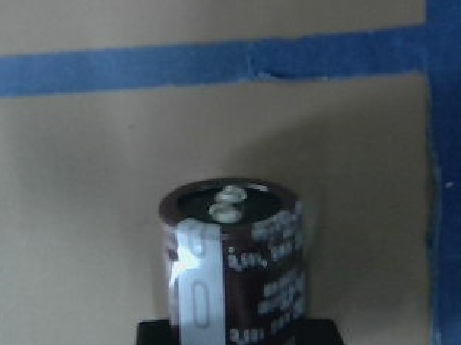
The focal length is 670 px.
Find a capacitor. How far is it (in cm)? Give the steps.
Position in the image: (234, 235)
Opposite edges: (171, 318), (303, 305)
Span in the image = sqrt((303 - 171)^2 + (318 - 305)^2) = 133 px
Real span ≈ 2.7 cm
Distance = focal length * real span / span in the image = 670 * 2.7 / 133 = 13.6 cm
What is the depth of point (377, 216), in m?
0.156
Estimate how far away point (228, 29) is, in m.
0.149
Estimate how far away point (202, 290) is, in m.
0.132
